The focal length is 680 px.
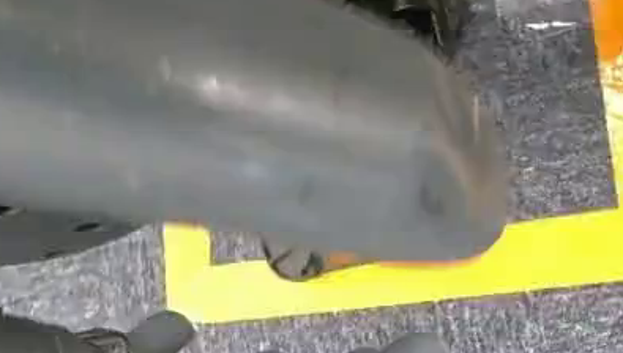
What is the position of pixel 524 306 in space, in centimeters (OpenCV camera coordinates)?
(17.8, 11.0, 58.4)

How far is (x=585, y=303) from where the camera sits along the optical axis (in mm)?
567

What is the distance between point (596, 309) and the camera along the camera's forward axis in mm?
562

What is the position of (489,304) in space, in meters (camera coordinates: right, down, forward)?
(0.152, 0.111, 0.595)

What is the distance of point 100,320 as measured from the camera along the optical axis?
0.762 m

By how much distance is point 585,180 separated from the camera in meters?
0.583

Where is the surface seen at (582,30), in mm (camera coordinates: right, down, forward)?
(232, -126, 604)

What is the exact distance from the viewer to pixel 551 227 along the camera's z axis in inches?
23.11

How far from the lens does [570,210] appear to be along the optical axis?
1.914 ft

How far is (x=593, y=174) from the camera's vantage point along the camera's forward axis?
58.1 centimetres

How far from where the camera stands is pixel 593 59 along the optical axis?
1.959ft

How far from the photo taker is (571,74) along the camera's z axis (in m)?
0.602
